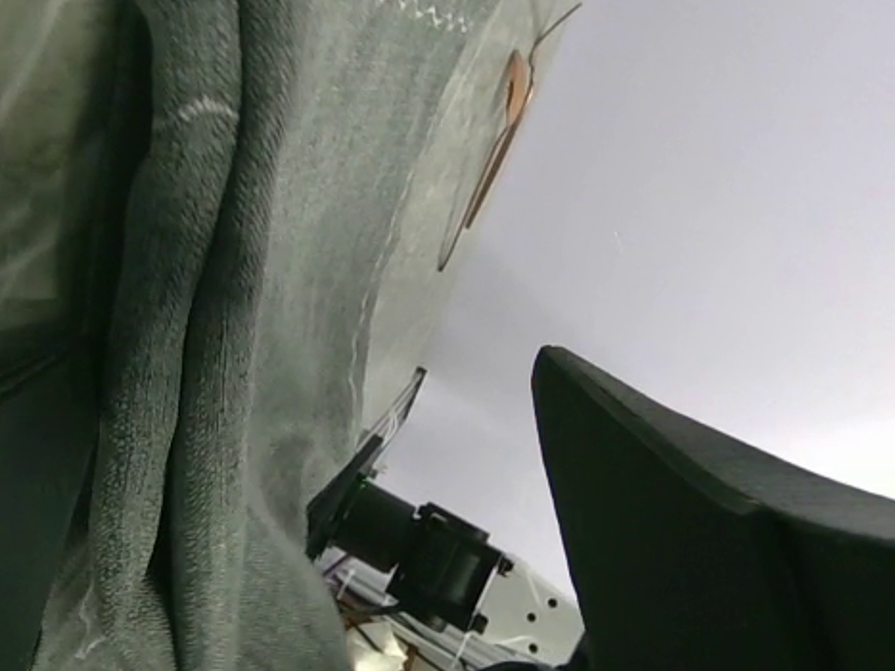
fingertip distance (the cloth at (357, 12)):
10 centimeters.
